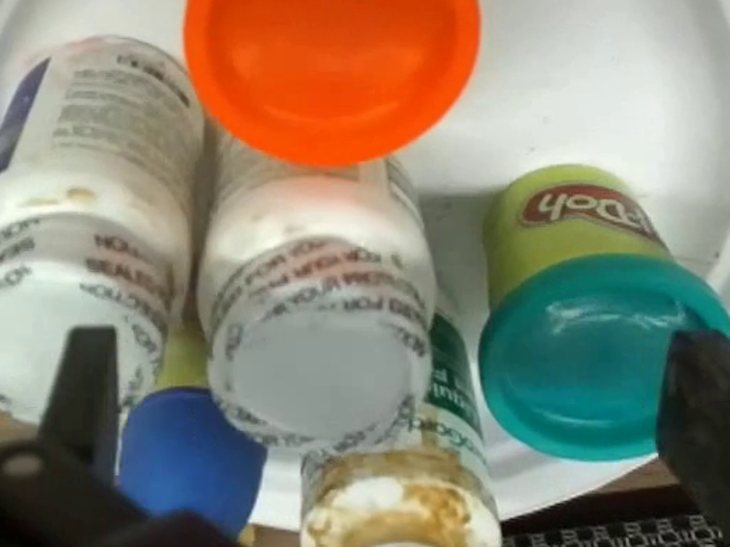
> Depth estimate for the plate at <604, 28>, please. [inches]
9.2 inches.
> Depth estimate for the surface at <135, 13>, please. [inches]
8.8 inches.
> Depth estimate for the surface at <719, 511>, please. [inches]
6.1 inches.
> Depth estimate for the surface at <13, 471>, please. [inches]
4.3 inches.
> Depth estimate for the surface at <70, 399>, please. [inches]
5.1 inches.
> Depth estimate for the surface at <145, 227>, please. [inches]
7.1 inches.
